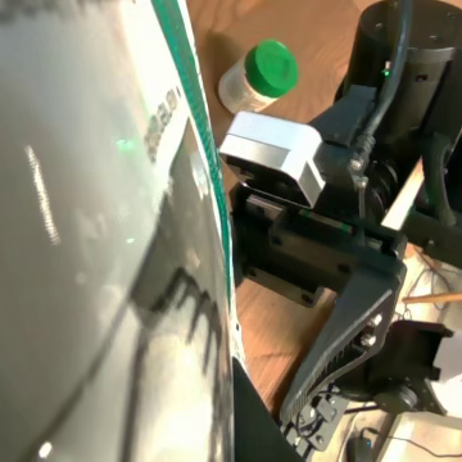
[INFO] true width of the green-lidded jar at 262,76: 7cm
[INFO] the green-lidded jar at 262,76 depth: 50cm
